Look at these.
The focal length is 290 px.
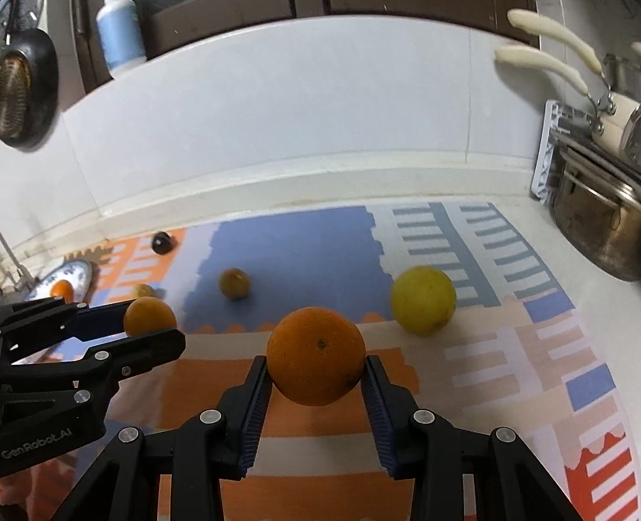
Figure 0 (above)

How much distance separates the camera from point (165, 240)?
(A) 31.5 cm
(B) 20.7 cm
A
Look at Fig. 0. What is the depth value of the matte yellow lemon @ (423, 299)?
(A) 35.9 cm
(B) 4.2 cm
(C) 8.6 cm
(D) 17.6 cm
D
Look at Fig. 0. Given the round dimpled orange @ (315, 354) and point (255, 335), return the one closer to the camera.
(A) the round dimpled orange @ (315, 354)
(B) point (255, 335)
A
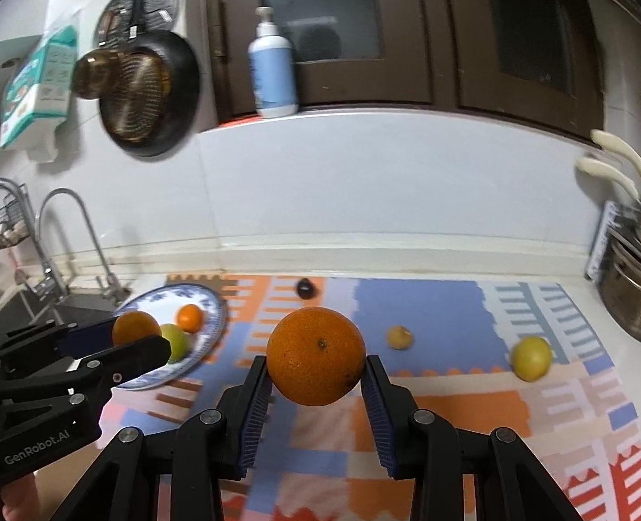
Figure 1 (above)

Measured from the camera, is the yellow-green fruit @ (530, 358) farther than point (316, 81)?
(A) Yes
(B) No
B
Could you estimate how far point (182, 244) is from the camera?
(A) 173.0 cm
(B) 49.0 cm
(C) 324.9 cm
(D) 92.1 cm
B
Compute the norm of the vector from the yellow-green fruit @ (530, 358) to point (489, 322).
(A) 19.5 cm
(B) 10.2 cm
B
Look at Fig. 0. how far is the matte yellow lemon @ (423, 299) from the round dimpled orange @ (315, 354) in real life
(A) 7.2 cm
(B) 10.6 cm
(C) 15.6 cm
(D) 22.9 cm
B
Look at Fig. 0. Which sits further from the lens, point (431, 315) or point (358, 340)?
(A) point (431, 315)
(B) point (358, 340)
A
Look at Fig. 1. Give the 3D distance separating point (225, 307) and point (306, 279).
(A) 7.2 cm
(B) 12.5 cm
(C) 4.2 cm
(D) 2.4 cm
B
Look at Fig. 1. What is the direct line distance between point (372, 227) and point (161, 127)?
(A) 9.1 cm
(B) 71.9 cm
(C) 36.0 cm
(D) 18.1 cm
C
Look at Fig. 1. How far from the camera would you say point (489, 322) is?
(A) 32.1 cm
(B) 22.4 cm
A
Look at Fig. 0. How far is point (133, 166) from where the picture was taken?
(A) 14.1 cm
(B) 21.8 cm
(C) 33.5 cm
C
